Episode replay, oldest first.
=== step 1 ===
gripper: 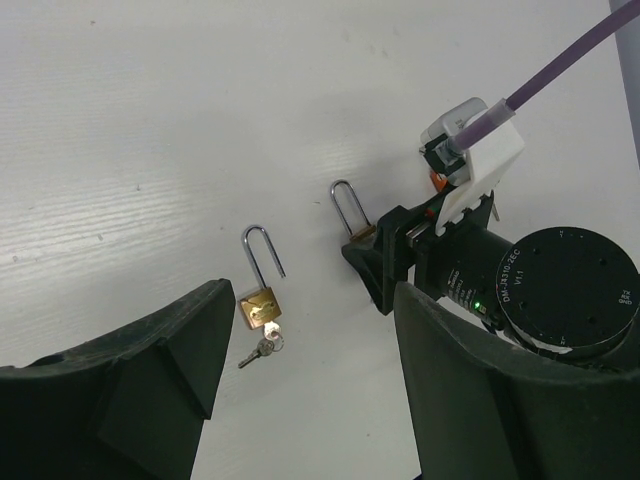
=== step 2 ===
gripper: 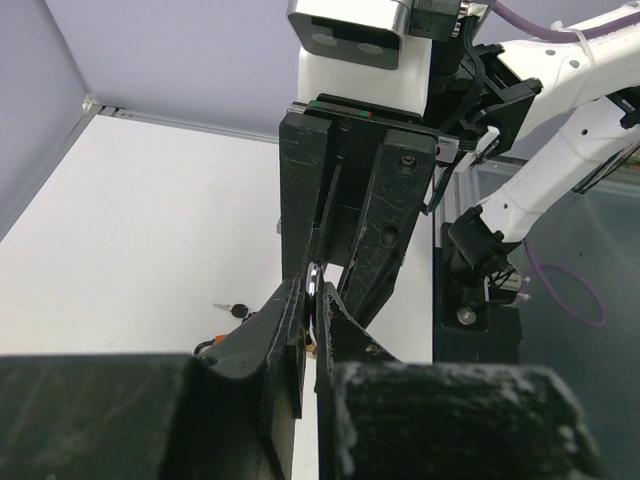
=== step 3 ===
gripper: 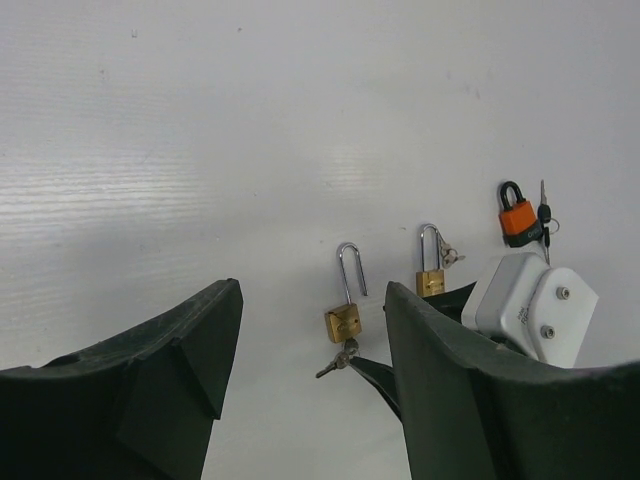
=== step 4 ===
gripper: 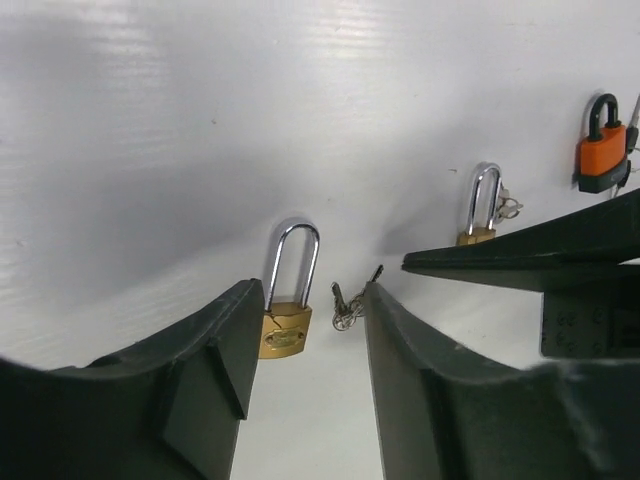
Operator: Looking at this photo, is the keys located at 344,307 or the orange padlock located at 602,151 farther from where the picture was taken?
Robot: The orange padlock.
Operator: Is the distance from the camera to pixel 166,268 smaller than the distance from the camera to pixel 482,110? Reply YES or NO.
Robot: YES.
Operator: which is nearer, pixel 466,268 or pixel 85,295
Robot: Pixel 85,295.
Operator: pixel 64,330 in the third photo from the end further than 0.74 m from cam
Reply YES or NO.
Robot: NO.
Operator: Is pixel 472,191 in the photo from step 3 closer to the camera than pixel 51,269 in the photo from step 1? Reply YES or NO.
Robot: NO.
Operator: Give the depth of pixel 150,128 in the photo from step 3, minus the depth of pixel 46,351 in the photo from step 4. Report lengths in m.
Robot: 0.114 m.
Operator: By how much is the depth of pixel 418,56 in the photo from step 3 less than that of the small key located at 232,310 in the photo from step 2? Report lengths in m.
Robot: 0.204 m.
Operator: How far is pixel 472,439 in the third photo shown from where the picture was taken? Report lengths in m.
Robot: 0.061 m.
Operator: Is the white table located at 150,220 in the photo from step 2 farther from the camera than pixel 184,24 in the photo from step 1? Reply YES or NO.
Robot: YES.
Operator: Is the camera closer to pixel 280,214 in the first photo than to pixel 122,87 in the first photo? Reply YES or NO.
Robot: NO.
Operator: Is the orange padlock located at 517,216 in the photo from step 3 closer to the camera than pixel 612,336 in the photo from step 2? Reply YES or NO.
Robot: YES.
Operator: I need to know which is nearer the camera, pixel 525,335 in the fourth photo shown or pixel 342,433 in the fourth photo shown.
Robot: Pixel 342,433 in the fourth photo shown.
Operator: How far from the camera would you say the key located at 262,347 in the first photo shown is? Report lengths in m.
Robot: 0.335 m.
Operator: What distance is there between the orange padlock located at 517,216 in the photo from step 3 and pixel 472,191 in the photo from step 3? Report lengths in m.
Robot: 0.063 m.
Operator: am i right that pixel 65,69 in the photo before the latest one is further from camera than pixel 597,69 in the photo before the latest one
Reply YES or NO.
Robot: NO.
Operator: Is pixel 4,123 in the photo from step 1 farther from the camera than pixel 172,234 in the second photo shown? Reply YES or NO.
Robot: NO.
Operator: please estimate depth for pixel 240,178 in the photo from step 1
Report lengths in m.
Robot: 0.332 m.
